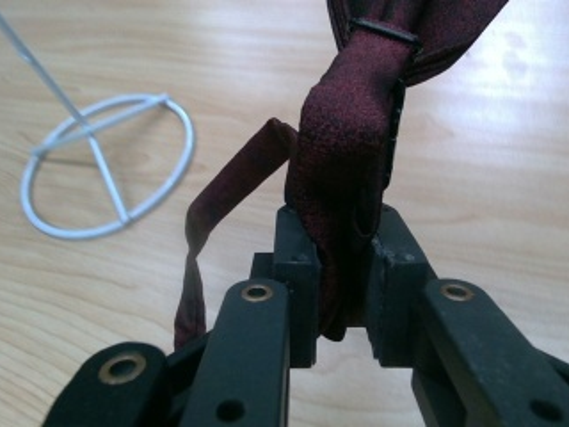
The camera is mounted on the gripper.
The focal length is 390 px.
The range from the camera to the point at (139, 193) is 11 inches.
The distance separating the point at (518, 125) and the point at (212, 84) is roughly 9 inches.
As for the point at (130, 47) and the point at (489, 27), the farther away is the point at (130, 47).
